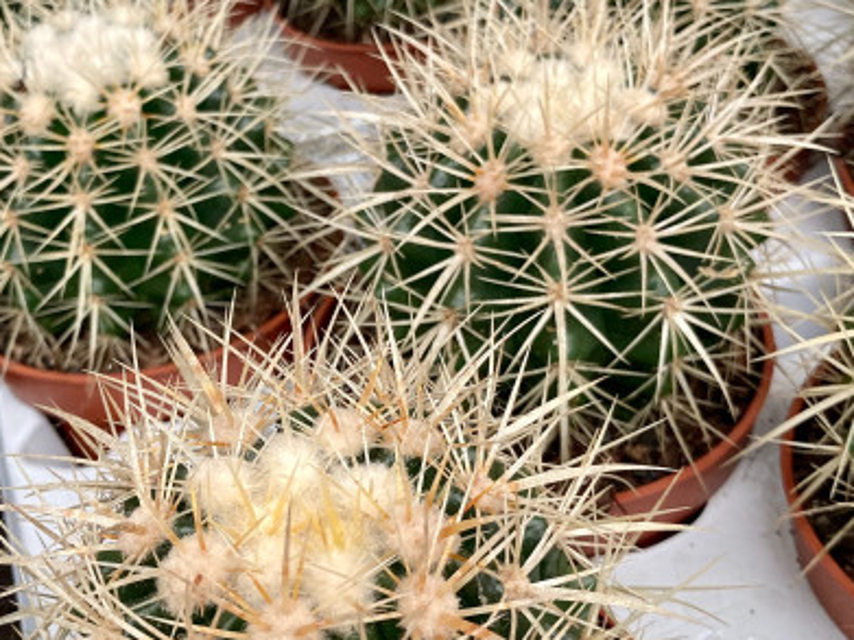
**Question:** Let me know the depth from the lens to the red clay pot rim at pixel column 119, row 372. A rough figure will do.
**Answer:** 53 cm

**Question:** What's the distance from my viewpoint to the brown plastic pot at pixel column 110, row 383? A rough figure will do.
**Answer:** 52 cm

